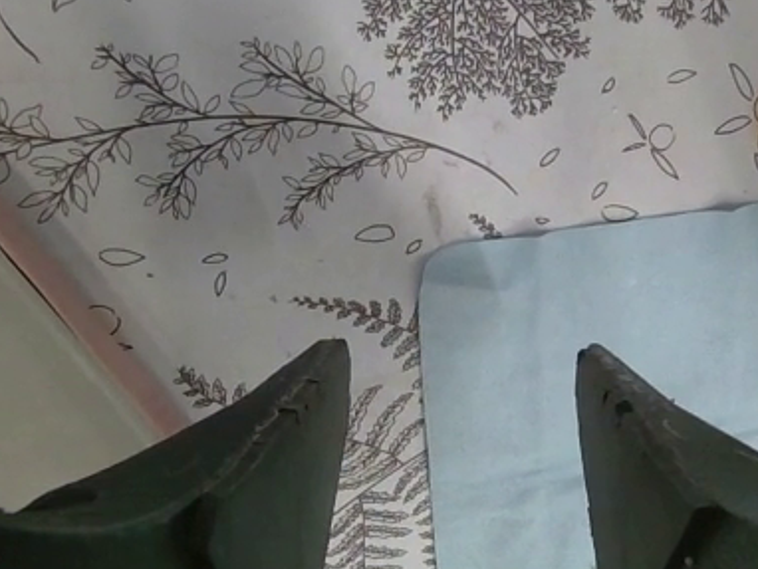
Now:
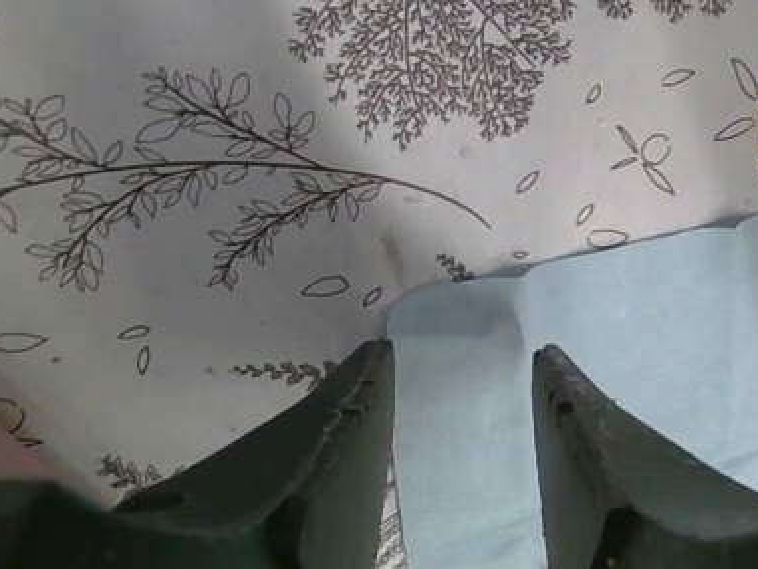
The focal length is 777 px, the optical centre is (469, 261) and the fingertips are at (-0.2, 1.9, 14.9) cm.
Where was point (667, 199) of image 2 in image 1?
[672, 182]
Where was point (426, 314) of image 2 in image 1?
[457, 267]
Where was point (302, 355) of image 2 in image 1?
[352, 293]
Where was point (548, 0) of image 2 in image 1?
[571, 3]
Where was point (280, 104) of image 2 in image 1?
[348, 74]
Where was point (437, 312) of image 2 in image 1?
[467, 265]
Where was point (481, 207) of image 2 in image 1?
[509, 175]
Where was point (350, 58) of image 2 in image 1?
[406, 40]
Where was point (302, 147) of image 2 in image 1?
[363, 111]
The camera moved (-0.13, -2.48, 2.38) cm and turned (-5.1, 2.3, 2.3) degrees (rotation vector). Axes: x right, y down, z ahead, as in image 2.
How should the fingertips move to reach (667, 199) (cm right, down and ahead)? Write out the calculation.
Match in image 1: (672, 182)
Lens distortion: small
Corrected for the turn = (672, 182) rotated by (5.1, -2.3, -2.3) degrees = (637, 105)
Shift in y = 105 - 199 = -94 px
Pixels from centre = 105 - 261 = -156 px
Depth = (focal length × move down - pixels from centre × move ahead) / shift = (777 × (-2.48) - (-156) × 2.38) / (-94) = (-1926.96 - (-371.28)) / (-94) = -1555.68 / (-94) = 16.5 cm
Right of the camera = (x - centre x) × depth / focal length = (667 - 469) × 16.5 / 777 = 4.2 cm
Down from the camera = (y - centre y) × depth / focal length = (199 - 261) × 16.5 / 777 = -1.3 cm
From the fingertips = (right, down, depth) - fingertips = (4.2, -1.3, 16.5) - (-0.2, 1.9, 14.9) = (4.4, -3.2, 1.6) cm
Would the fingertips close on that exact spot? no
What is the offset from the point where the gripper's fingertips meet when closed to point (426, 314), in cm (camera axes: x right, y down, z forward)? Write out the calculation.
Match in image 1: (457, 267)
Lens distortion: small
Corrected for the turn = (457, 267) rotated by (5.1, -2.3, -2.3) degrees = (425, 199)
Shift in y = 199 - 314 = -115 px
Pixels from centre = 199 - 261 = -62 px
Depth = (focal length × move down - pixels from centre × move ahead) / shift = (777 × (-2.48) - (-62) × 2.38) / (-115) = (-1926.96 - (-147.56)) / (-115) = -1779.4 / (-115) = 15.5 cm
Right of the camera = (x - centre x) × depth / focal length = (426 - 469) × 15.5 / 777 = -0.9 cm
Down from the camera = (y - centre y) × depth / focal length = (314 - 261) × 15.5 / 777 = 1.1 cm
From the fingertips = (right, down, depth) - fingertips = (-0.9, 1.1, 15.5) - (-0.2, 1.9, 14.9) = (-0.7, -0.8, 0.6) cm
Would the fingertips close on that exact spot? maybe
